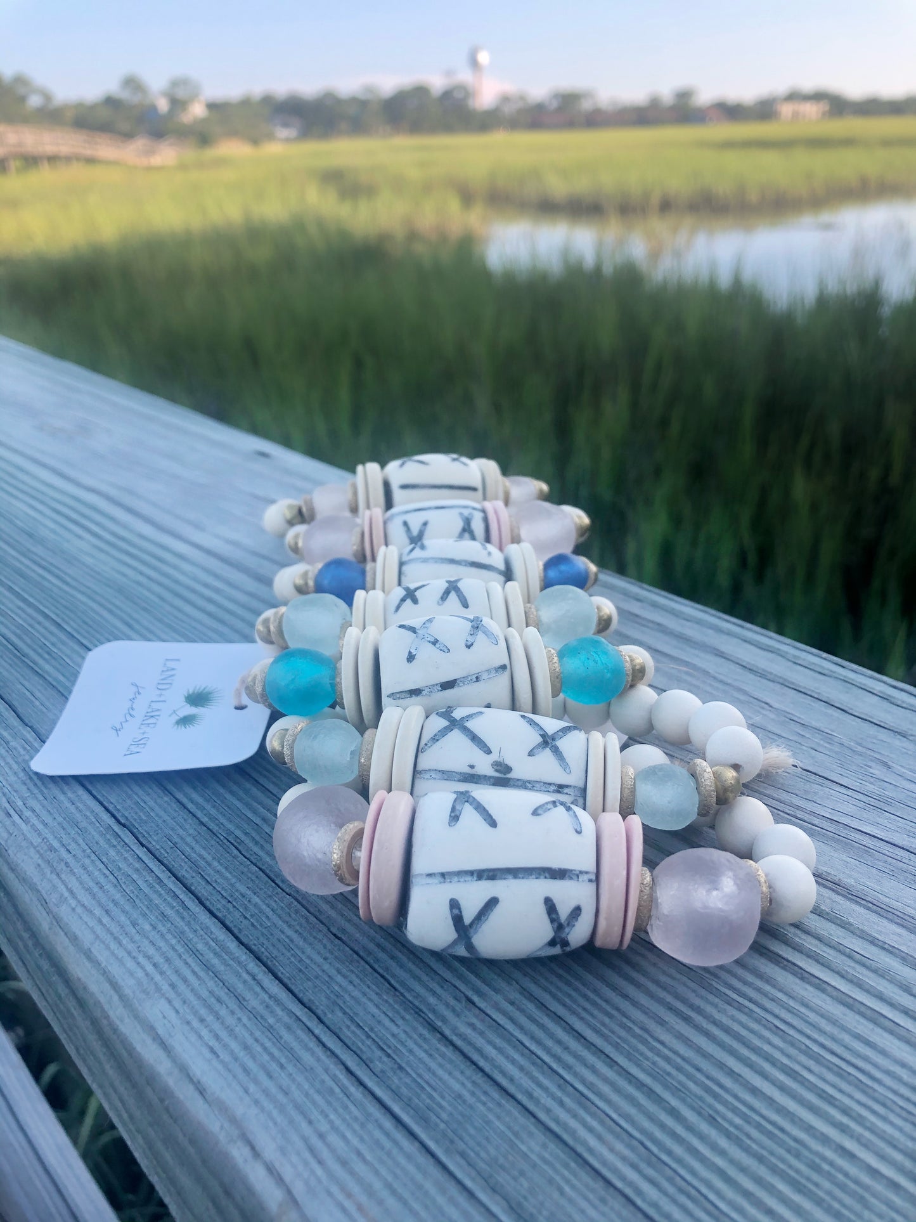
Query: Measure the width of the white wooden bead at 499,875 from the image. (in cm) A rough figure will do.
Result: I'd estimate 2 centimeters.
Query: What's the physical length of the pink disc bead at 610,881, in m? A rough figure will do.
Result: I'd say 0.02 meters.
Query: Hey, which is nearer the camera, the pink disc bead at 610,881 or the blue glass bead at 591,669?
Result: Pretty sure it's the pink disc bead.
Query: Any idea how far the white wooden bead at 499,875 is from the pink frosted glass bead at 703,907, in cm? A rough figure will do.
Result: Close to 3 centimeters.
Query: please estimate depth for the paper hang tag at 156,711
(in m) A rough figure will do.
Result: Close to 0.22 meters.
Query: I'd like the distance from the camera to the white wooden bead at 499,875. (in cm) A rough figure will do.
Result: Looks like 16 centimeters.
